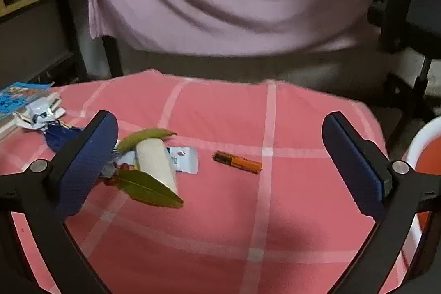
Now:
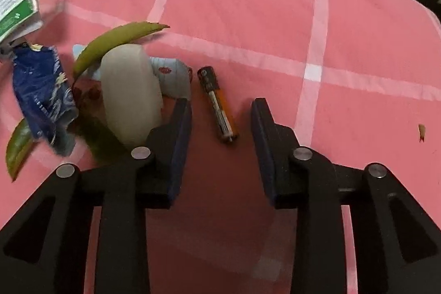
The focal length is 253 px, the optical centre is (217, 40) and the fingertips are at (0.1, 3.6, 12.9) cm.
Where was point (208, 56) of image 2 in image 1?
[201, 148]
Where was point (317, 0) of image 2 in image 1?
[268, 110]
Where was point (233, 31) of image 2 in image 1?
[216, 133]
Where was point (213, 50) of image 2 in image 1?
[204, 145]
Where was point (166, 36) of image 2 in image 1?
[172, 138]
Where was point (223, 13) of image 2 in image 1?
[208, 123]
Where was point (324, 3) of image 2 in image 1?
[272, 112]
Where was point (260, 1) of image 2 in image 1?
[231, 114]
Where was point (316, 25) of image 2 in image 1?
[267, 125]
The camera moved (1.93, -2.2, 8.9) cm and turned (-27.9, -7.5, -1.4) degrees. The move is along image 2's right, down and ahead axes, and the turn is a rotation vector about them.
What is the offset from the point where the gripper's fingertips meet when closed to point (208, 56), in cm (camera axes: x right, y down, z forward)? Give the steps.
In image 1: (201, 148)
Lens distortion: too large to triangulate
Estimated depth ≈ 14.0 cm
Right of the camera = (x - centre x) × depth / focal length = (208 - 217) × 14.0 / 253 = -0.5 cm
Down from the camera = (y - centre y) × depth / focal length = (56 - 40) × 14.0 / 253 = 0.9 cm
Offset = (right, down, depth) - fingertips = (-0.5, 0.9, 14.0) - (0.1, 3.6, 12.9) = (-0.6, -2.7, 1.1) cm
Between the fingers? no
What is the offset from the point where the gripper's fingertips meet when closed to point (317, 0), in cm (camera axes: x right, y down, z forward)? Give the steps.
In image 1: (268, 110)
Lens distortion: too large to triangulate
Estimated depth ≈ 15.1 cm
Right of the camera ≈ 6.4 cm
Down from the camera ≈ -2.6 cm
Offset = (right, down, depth) - fingertips = (6.4, -2.6, 15.1) - (0.1, 3.6, 12.9) = (6.3, -6.2, 2.2) cm
Between the fingers? no
